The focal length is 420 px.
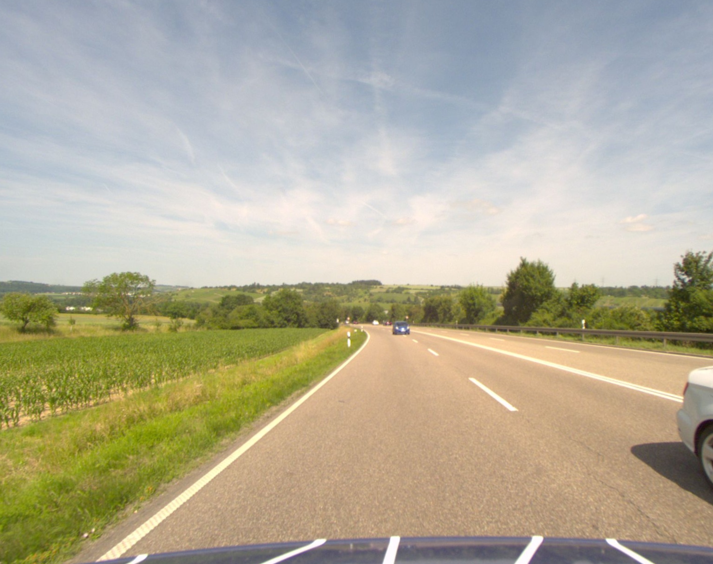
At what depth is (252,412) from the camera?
810 cm

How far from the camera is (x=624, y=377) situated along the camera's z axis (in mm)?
4685

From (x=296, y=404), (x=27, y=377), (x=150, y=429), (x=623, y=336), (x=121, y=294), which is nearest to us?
(x=150, y=429)

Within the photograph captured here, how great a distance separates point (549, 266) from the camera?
43.5 m

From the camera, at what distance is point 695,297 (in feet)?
64.2

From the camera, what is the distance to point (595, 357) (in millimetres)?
16237

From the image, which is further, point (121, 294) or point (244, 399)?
point (121, 294)

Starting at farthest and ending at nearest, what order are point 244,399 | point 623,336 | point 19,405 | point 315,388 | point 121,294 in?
point 121,294 > point 623,336 > point 19,405 > point 315,388 > point 244,399

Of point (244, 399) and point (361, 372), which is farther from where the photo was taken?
point (361, 372)

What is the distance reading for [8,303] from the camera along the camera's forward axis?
5785 cm

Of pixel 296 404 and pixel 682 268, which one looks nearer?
pixel 296 404

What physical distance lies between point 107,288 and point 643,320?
82221mm

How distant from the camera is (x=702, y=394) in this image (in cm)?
320

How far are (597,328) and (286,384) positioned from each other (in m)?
25.6

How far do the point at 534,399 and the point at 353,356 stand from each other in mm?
12952

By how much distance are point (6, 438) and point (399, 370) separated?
382 inches

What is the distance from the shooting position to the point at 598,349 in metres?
20.6

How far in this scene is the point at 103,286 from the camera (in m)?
77.7

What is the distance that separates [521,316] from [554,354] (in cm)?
2879

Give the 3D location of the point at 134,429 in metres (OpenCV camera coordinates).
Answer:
(-3.64, 2.47, 7.19)

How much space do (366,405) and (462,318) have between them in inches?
2656

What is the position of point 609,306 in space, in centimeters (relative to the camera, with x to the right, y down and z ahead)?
(1880, 179, 2947)

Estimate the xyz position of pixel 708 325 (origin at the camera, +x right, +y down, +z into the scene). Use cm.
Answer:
(1571, 188, 1722)
